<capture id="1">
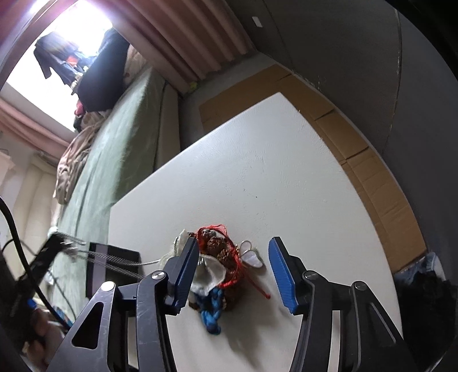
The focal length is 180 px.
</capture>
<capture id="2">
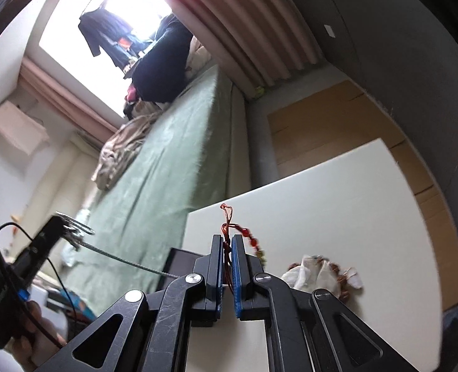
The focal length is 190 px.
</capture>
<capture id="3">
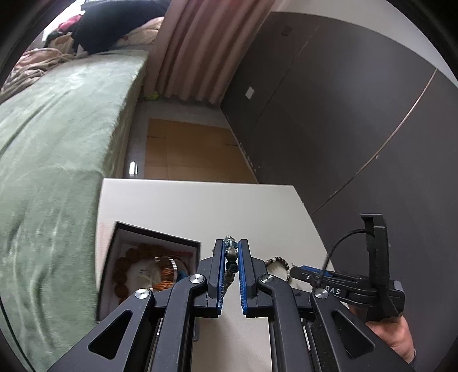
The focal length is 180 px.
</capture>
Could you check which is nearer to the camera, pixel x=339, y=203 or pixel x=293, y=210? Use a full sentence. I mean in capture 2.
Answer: Checking pixel x=339, y=203 against pixel x=293, y=210, the one with less depth is pixel x=339, y=203.
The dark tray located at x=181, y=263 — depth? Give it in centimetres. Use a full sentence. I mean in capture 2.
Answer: Measured from the camera, the dark tray located at x=181, y=263 is 31.5 cm away.
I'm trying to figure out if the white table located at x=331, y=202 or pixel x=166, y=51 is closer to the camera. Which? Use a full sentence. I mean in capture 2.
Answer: Between the white table located at x=331, y=202 and pixel x=166, y=51, the one more in the foreground is the white table located at x=331, y=202.
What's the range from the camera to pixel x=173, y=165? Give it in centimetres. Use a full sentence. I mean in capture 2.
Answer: The distance from the camera to pixel x=173, y=165 comes out to 68.0 cm.
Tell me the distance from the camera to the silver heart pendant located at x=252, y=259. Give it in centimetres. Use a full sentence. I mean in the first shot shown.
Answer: Measured from the camera, the silver heart pendant located at x=252, y=259 is 16.0 cm away.
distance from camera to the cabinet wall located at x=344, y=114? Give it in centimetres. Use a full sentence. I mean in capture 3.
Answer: The estimated depth of the cabinet wall located at x=344, y=114 from the camera is 58.7 cm.
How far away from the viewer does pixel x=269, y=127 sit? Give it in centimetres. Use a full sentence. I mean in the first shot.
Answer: In camera coordinates, pixel x=269, y=127 has a depth of 20.8 cm.
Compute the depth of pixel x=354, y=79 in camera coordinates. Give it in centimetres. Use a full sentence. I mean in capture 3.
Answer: The z-distance from the camera to pixel x=354, y=79 is 49.4 cm.
